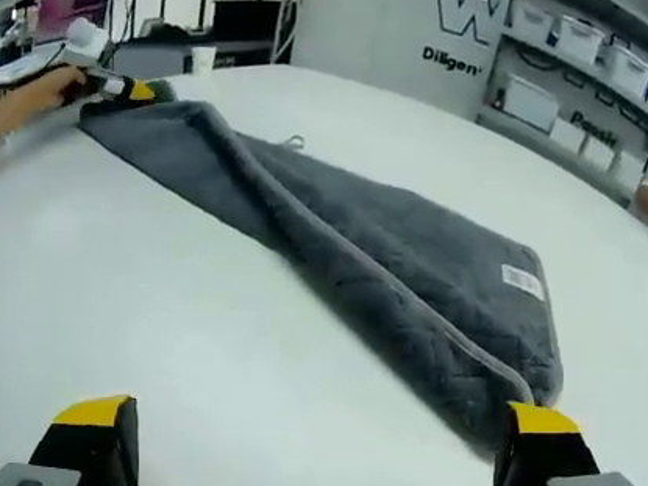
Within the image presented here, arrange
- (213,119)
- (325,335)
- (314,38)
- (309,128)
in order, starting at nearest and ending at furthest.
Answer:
(325,335) → (213,119) → (309,128) → (314,38)

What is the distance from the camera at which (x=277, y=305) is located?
22.2 centimetres

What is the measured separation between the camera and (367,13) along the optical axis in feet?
7.389

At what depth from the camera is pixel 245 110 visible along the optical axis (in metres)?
0.574

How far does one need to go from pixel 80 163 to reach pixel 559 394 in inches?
22.30

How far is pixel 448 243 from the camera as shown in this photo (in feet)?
1.025

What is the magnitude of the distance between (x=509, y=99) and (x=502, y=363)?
226.2 cm

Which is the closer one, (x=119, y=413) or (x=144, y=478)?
(x=119, y=413)

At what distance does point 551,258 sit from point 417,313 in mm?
277

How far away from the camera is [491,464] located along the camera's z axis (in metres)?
0.146

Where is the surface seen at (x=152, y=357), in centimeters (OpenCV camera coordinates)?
(-10.1, 6.7, 16.8)

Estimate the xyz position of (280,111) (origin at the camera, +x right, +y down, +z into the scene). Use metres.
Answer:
(-0.081, -0.250, 0.592)

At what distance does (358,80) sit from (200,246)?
276.8cm

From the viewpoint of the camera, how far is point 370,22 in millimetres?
2292

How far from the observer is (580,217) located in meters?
0.515

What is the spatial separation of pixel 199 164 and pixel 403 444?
334 millimetres

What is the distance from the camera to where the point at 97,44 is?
347 millimetres

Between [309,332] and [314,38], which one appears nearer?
[309,332]

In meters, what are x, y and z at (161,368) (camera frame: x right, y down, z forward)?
(-0.093, 0.072, 0.164)

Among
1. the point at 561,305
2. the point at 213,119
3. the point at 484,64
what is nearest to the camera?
the point at 561,305

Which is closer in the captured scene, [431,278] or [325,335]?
[325,335]

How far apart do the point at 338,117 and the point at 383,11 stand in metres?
2.343

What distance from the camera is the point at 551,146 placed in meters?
1.728
